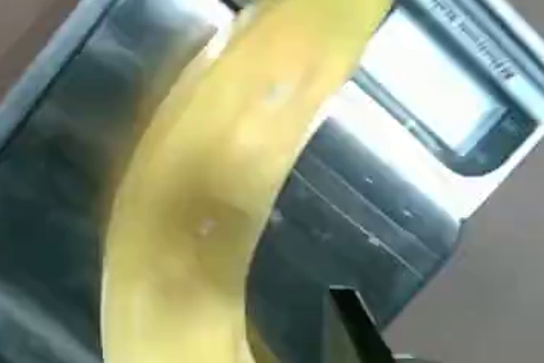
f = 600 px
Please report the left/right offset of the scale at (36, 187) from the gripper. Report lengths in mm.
Left: 38 mm
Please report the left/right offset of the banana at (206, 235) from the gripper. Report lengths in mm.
Right: 14 mm
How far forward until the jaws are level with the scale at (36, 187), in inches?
1.2 in
